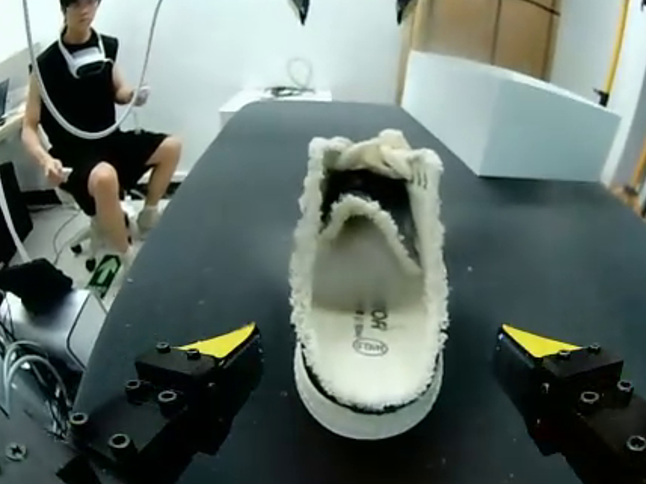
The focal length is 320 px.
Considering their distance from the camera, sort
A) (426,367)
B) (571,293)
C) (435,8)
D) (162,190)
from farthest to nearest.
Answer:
(162,190) > (435,8) > (571,293) > (426,367)

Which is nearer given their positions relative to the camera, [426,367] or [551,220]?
[426,367]

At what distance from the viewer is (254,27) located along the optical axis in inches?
48.80

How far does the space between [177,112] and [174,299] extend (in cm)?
160.3

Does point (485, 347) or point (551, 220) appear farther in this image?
point (551, 220)

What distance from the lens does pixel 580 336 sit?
17.4 centimetres

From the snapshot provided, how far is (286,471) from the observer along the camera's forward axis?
12.4cm

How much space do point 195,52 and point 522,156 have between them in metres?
1.548

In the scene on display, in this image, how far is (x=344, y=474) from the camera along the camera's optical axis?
0.123m

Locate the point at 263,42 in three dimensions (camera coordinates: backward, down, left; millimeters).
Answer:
(-1287, -925, 325)

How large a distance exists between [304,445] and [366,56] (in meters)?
1.537

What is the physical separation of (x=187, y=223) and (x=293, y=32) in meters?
1.359

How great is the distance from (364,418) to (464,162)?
408 millimetres

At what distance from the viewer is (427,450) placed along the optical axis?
0.426 feet

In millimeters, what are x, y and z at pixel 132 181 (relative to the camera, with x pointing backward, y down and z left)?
(-1248, -250, 883)

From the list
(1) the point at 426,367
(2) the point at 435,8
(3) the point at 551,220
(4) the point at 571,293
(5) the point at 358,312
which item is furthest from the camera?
(2) the point at 435,8

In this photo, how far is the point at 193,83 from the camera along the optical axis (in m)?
1.393

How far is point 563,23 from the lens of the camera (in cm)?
98.9

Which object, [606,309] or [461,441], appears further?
[606,309]

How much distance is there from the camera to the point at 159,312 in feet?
0.654

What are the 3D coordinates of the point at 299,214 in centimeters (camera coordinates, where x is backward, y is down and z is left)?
(-29.9, -2.5, 2.2)

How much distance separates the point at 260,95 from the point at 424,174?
137.9 centimetres

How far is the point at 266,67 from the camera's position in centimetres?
135.7
